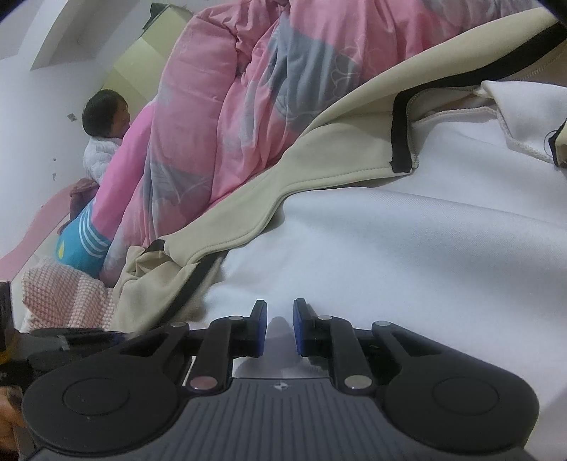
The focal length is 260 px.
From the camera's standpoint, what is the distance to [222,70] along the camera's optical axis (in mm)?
406

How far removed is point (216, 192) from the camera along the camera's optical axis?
1.535 feet

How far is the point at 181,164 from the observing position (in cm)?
43.4

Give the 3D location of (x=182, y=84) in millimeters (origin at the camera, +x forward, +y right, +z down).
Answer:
(397, -182, -293)

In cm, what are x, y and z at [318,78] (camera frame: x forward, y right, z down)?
(28.8, 4.7, -21.1)

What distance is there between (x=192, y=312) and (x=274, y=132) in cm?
25.9

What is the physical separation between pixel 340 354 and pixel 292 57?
0.36 meters

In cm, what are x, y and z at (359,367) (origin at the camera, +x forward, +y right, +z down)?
(6.5, 2.1, 3.4)

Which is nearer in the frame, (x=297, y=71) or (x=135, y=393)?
(x=135, y=393)

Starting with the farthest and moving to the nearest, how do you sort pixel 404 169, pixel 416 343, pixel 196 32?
pixel 196 32, pixel 404 169, pixel 416 343

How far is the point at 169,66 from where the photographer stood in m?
0.39

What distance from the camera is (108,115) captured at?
81.9 cm

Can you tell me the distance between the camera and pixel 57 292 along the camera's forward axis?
0.45 metres

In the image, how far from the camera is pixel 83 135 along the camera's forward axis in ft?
4.72

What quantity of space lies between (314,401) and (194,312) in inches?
7.56

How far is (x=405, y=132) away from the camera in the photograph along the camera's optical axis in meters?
0.17

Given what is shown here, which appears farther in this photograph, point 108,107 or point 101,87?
point 101,87

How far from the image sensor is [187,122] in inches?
16.25

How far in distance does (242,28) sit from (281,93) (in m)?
0.23

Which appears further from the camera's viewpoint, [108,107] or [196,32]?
[108,107]

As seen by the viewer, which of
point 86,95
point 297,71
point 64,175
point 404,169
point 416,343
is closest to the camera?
point 416,343

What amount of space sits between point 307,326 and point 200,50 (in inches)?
20.50

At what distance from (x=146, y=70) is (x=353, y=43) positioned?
2066 mm
